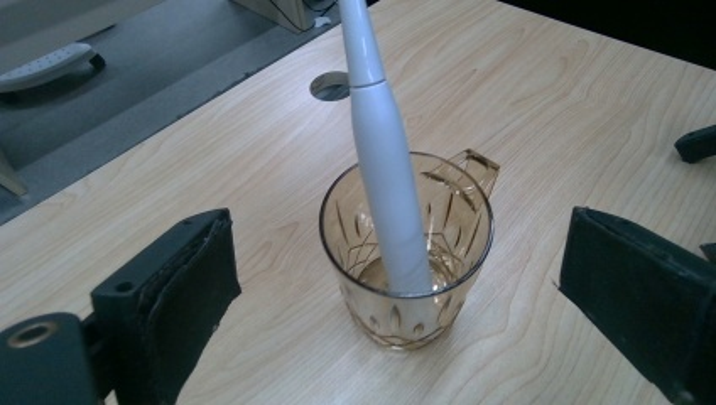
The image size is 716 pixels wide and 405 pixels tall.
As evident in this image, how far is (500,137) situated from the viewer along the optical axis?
0.322 meters

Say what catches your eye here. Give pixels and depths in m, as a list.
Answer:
- mug (412, 316): 0.161 m

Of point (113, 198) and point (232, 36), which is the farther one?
point (232, 36)

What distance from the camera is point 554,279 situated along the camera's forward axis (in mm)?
244

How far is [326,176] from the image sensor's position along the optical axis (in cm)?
31.3

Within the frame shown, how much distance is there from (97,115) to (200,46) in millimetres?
502

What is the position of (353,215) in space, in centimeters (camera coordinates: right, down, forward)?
(-0.3, 0.7, 20.6)

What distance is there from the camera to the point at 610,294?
0.079 meters

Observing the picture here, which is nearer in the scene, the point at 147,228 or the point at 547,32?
the point at 147,228

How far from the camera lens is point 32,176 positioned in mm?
1187

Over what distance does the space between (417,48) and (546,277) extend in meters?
0.286

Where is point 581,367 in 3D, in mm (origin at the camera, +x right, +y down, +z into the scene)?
(130, 96, 211)

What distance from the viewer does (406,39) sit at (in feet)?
1.389

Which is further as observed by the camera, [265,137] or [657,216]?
[265,137]

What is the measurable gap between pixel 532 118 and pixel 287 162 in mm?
225

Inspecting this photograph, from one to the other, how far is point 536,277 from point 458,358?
7.8cm

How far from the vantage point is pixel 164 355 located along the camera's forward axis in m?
0.064

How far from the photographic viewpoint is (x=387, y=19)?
1.487 feet
